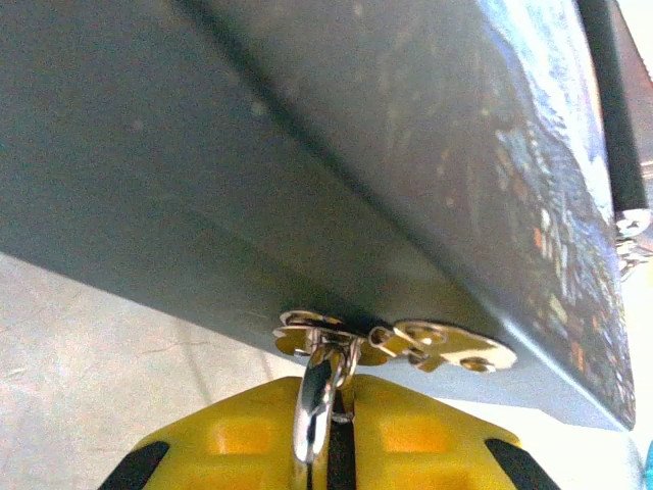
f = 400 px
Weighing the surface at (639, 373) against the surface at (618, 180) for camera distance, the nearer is the surface at (618, 180).
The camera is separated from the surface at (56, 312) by eight centimetres.
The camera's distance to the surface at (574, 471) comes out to twenty-eight centimetres.
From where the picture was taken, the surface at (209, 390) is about ten centimetres away.
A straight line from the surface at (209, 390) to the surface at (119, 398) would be two centimetres long.
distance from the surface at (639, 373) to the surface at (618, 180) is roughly thirty-five centimetres
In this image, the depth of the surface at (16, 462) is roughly eight centimetres.
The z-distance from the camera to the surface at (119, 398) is nine centimetres.
